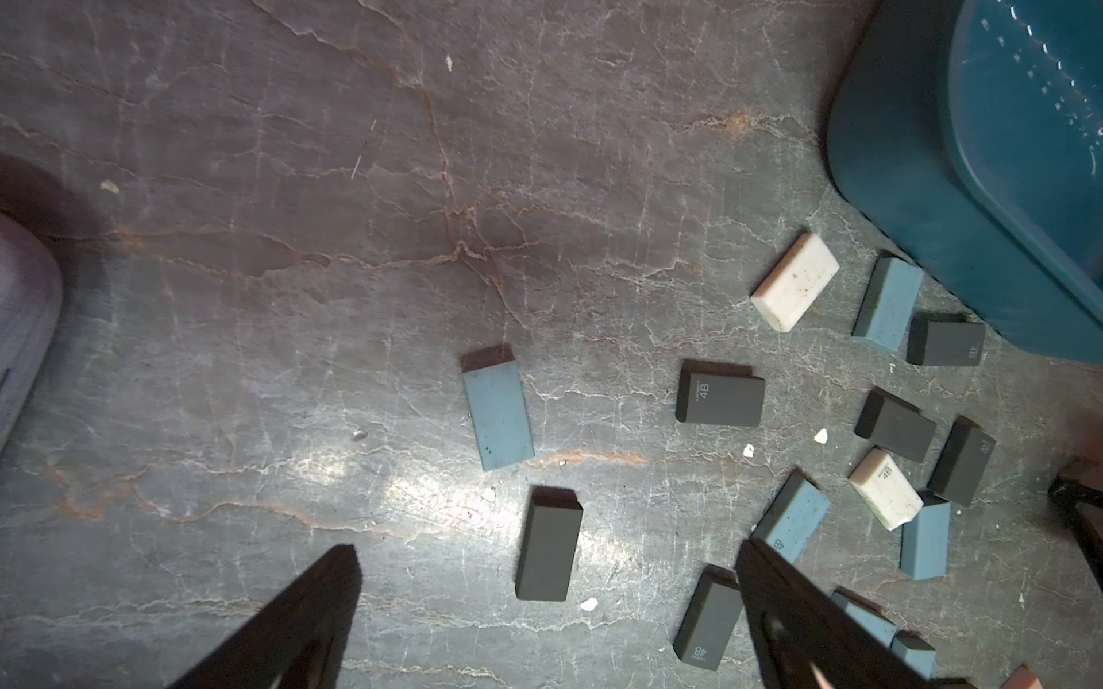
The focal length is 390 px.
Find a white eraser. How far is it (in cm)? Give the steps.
Pixel: (783, 297)
Edge pixels: (765, 319), (826, 246)
Size in the image = √((826 - 765)² + (319 - 246)²) = 95 px
Real size ≈ 4.7 cm
Depth = focal length × real size / size in the image = 390 × 4.7 / 95 = 19.3 cm
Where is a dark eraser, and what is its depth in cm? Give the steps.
Pixel: (714, 611)
Edge pixels: (687, 609), (734, 627)
Size in the image = √((734 - 687)² + (627 - 609)²) = 50 px
Real size ≈ 2.7 cm
Depth = focal length × real size / size in the image = 390 × 2.7 / 50 = 21.1 cm
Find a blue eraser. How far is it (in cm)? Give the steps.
Pixel: (898, 278)
Edge pixels: (864, 295), (912, 311)
Size in the image = √((912 - 864)² + (311 - 295)²) = 51 px
Real size ≈ 2.8 cm
Depth = focal length × real size / size in the image = 390 × 2.8 / 51 = 21.4 cm
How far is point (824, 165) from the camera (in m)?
0.21
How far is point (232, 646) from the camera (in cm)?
6.5
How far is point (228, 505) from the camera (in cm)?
16.4
